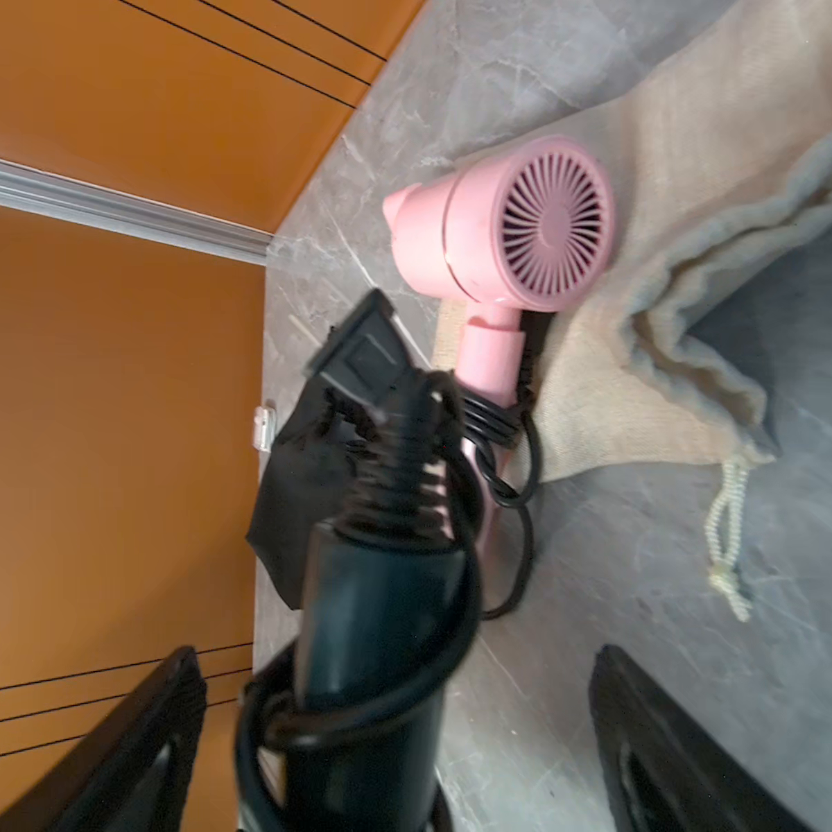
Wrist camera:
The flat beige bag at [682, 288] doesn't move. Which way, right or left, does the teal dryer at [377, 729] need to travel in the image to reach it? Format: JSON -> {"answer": "right"}
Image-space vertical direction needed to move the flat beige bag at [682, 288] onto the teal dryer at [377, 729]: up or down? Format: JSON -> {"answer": "down"}
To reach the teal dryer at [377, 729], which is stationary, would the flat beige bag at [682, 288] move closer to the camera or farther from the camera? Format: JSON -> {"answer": "closer"}
